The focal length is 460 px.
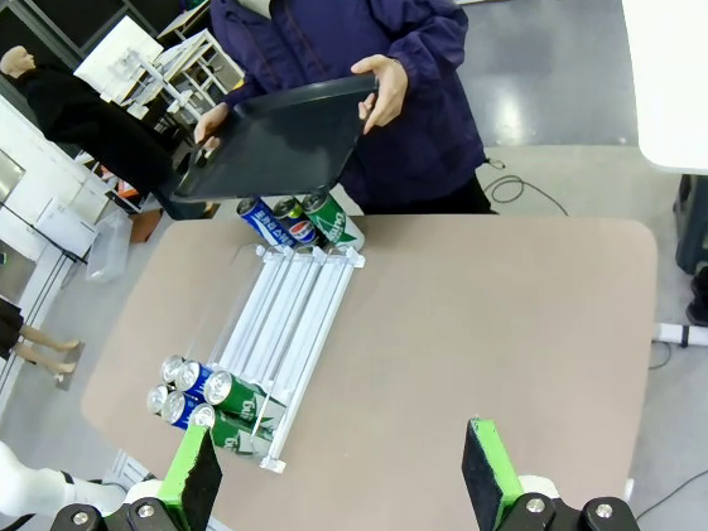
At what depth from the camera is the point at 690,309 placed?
1.194m

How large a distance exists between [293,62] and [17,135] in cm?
401.1

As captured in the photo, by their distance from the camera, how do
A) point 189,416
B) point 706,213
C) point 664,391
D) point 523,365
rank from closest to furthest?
1. point 523,365
2. point 189,416
3. point 706,213
4. point 664,391

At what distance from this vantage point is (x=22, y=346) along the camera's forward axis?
2632 millimetres

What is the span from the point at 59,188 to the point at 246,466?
4.172m

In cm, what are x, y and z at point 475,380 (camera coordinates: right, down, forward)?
(16.0, 15.1, 58.1)

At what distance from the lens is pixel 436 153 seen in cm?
86.9

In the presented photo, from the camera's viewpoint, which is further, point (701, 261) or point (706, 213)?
point (701, 261)

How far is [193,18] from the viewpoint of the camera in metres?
3.707

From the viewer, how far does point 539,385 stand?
20.97 inches

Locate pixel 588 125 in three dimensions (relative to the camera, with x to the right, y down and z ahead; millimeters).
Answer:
(1062, -646, 1841)

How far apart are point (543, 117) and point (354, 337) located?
5.815ft

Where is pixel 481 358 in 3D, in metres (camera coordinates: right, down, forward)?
(0.171, 0.124, 0.593)

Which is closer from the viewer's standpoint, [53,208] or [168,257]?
[168,257]

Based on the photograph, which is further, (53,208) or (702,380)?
(53,208)

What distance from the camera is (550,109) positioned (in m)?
2.005

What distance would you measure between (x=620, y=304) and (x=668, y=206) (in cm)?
127.0

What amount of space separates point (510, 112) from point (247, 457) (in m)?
2.049

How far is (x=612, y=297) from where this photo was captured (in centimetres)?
54.3

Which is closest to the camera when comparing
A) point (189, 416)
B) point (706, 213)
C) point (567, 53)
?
point (189, 416)

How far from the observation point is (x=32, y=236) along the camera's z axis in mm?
3548

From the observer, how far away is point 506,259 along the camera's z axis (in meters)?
0.656

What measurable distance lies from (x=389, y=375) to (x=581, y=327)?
0.910 ft
